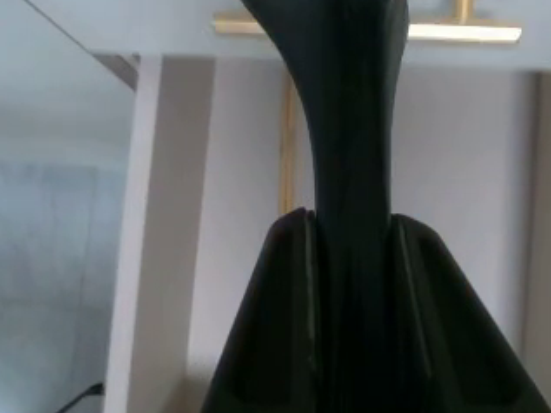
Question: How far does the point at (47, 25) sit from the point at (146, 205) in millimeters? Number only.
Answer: 141

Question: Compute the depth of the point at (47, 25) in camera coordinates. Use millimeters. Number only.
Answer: 403

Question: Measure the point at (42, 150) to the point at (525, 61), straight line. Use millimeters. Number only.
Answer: 704

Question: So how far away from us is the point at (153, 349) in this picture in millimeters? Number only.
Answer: 468

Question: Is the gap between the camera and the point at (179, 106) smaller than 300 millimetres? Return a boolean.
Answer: False

